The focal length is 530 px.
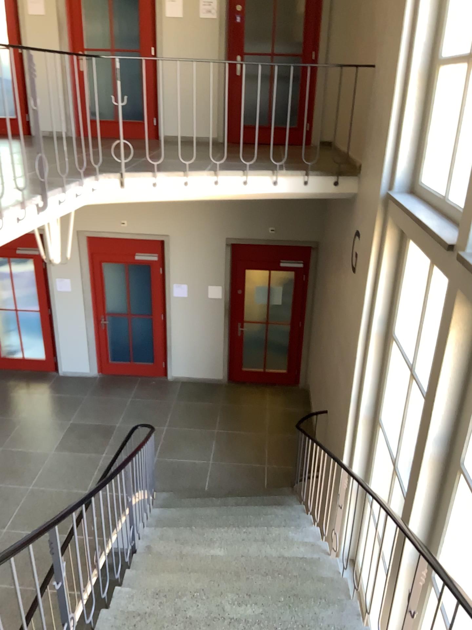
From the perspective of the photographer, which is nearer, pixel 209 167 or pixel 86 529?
pixel 86 529

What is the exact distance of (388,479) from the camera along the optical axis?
420cm

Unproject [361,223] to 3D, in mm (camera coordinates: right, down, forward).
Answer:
(1190, -792, 4957)

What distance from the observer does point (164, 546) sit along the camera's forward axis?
13.9 feet

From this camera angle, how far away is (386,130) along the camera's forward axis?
4086 millimetres

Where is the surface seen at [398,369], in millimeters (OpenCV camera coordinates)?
(1299, 485, 4188)

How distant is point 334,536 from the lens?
434 centimetres

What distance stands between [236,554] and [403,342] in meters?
2.13

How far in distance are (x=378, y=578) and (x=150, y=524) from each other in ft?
7.43

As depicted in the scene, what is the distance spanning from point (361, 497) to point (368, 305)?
1707 mm

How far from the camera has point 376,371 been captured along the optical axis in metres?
4.63

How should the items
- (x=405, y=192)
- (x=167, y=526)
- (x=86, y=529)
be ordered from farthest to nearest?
1. (x=167, y=526)
2. (x=405, y=192)
3. (x=86, y=529)

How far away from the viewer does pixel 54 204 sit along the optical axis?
12.7 ft

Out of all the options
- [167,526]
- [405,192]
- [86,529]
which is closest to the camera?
[86,529]

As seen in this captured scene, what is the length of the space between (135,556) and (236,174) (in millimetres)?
3361

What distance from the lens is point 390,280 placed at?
4363 mm

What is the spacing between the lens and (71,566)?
266 cm

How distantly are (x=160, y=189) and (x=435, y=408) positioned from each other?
3.03 metres

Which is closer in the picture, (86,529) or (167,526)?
(86,529)

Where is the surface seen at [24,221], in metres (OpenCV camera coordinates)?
(-1.38, -0.57, 3.46)

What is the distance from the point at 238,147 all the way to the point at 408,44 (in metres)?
1.66

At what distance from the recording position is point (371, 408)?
4684 millimetres
